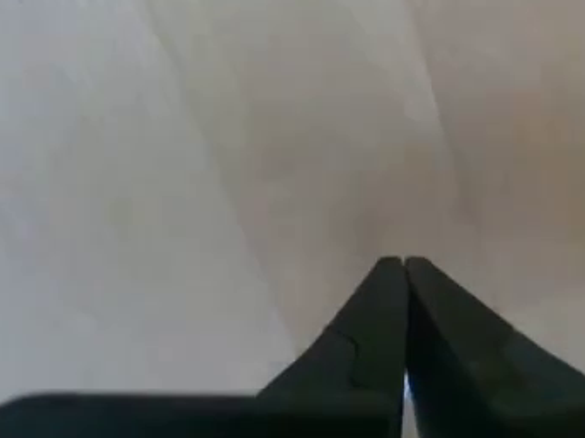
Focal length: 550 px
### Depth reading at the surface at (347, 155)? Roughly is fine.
Maybe 4 in.

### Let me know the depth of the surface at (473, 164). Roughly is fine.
Depth: 4 in.

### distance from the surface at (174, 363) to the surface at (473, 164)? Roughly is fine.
It's about 3 in.

